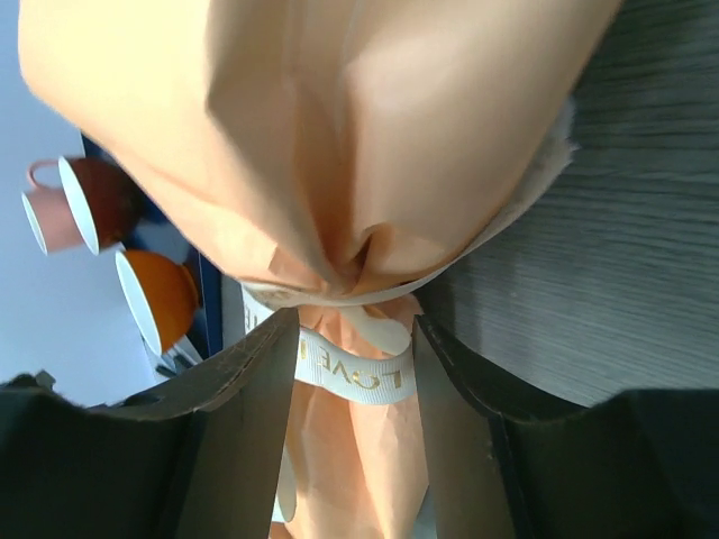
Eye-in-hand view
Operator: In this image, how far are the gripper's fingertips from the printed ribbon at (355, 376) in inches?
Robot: 0.7
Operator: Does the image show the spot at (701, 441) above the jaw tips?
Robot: no
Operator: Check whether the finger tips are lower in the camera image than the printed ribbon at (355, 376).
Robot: no
